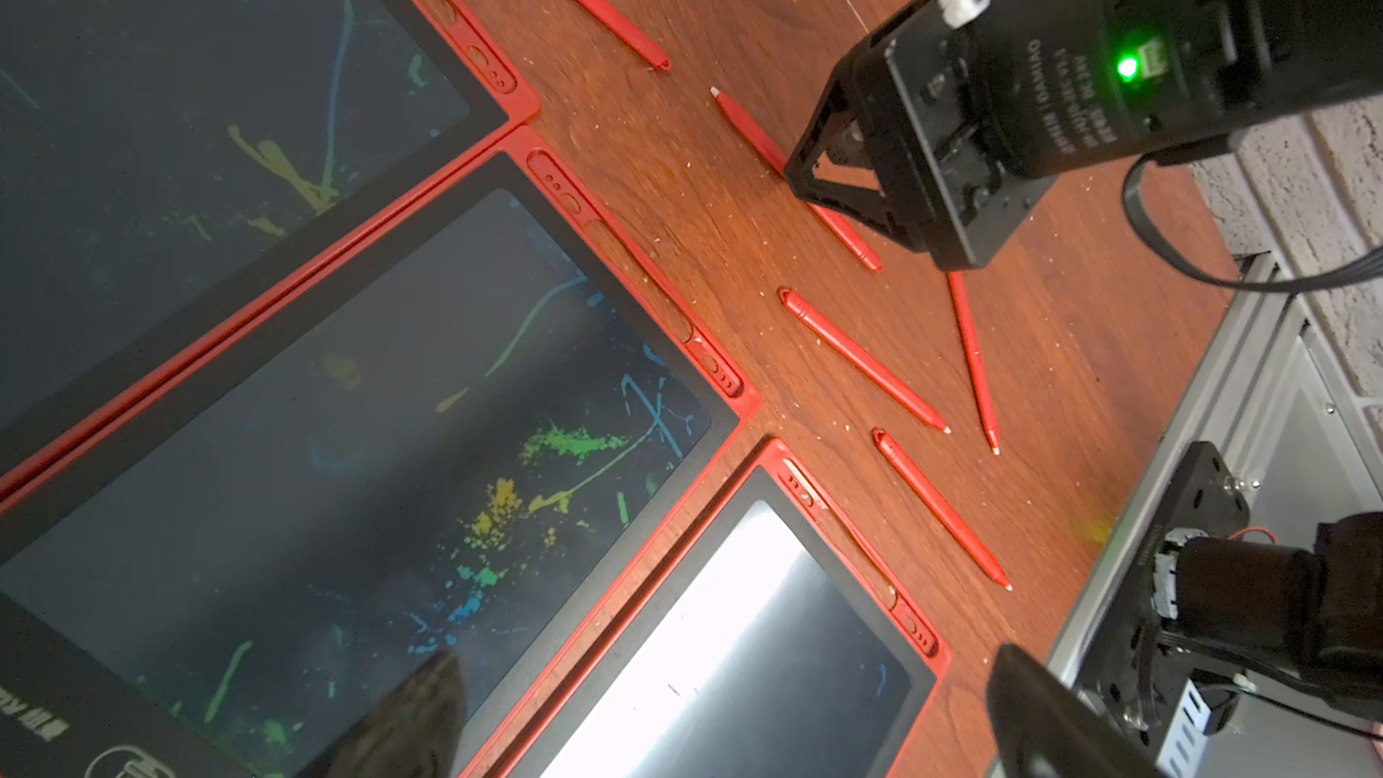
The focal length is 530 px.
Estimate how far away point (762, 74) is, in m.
0.256
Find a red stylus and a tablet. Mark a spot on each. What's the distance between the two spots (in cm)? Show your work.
Red stylus: pixel (888, 447), depth ≈ 26.1 cm
Tablet: pixel (402, 480), depth ≈ 17.7 cm
Gap across the image ≈ 18.5 cm
Depth gap = 26.1 - 17.7 = 8.4 cm
Straight-line distance = √(gap across the image² + depth gap²) = √(18.5² + 8.4²) = 20.3 cm
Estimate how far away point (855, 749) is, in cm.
23.5
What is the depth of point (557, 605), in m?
0.192
